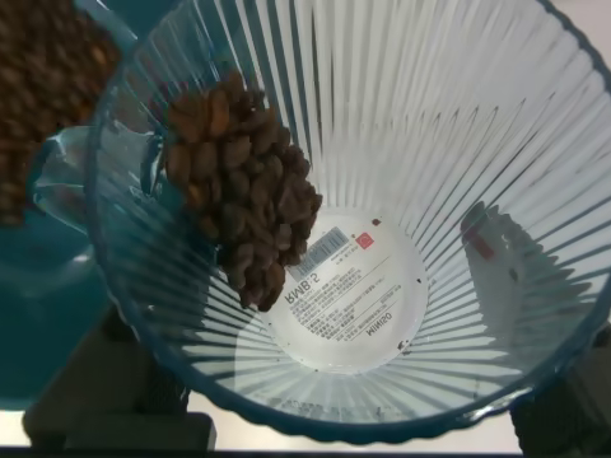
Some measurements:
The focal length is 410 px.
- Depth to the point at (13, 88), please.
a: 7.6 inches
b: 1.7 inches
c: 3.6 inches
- a
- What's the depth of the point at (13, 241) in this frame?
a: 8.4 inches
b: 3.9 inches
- a
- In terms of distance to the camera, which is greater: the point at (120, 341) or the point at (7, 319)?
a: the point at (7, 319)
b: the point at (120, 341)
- a
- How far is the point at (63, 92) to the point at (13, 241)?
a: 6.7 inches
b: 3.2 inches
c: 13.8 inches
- b
